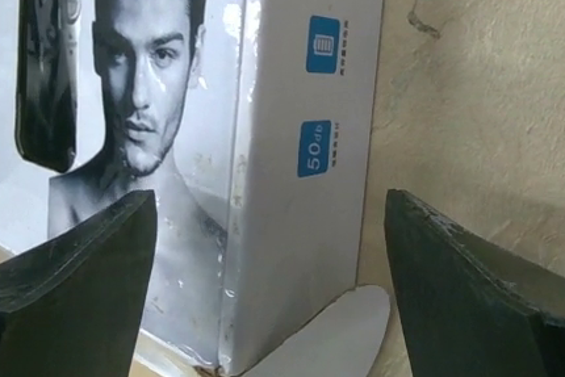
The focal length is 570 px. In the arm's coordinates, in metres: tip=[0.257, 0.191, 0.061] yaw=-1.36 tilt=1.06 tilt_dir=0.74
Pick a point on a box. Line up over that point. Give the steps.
Box: at (176, 79)
Spot straight below the gripper: (267, 207)
Gap right in the picture ≈ -0.026 m
Gap up in the picture ≈ 0.034 m
Picture right, in the arm's axes = (cos(yaw), sin(yaw)) = (cos(-1.36), sin(-1.36)) = (0.209, -0.978)
Picture up, in the arm's axes = (-sin(yaw), cos(yaw)) = (0.978, 0.209)
Move = gap right × picture right + gap up × picture up = -0.026 × (0.209, -0.978) + 0.034 × (0.978, 0.209) = (0.028, 0.033) m
Goal = tip + move = (0.257, 0.191) + (0.028, 0.033) = (0.285, 0.224) m
Distance to move = √(0.028² + 0.033²) = 0.043 m
Lined up before the move (within 0.02 m)? 0.043 ≥ 0.02, so no
